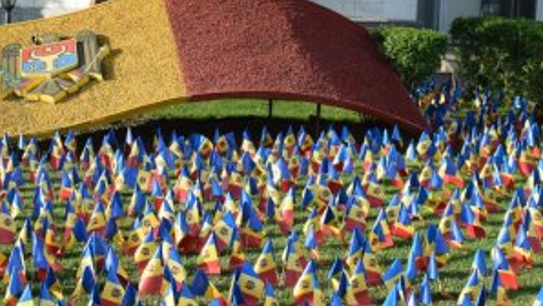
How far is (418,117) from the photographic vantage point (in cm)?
1161

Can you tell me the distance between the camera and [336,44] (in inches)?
468

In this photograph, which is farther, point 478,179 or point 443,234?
point 478,179

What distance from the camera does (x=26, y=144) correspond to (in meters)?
10.5

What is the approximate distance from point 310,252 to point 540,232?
137 cm

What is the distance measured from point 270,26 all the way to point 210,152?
1684 mm

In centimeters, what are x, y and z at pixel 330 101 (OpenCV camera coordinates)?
(50, -44, 1093)

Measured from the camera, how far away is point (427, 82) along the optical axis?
14.8 meters

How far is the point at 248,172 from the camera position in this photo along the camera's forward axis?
9.71 m

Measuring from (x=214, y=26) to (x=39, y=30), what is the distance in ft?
5.32

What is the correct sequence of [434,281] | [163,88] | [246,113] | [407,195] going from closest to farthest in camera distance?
[434,281] → [407,195] → [163,88] → [246,113]

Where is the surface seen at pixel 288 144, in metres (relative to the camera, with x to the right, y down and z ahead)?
(0.14, -0.07, 10.82)

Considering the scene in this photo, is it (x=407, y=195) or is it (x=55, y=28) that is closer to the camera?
(x=407, y=195)

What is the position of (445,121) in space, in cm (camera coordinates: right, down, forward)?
(171, -32, 1279)

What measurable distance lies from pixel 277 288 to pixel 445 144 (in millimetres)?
4648

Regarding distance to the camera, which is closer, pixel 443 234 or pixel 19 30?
pixel 443 234

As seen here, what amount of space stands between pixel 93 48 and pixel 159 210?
3.79 metres

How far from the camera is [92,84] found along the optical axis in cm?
1117

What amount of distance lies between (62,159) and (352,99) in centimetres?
256

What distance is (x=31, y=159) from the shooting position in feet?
33.0

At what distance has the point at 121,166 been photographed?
950cm

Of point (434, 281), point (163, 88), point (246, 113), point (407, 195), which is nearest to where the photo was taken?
point (434, 281)

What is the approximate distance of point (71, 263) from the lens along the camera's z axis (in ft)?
23.2
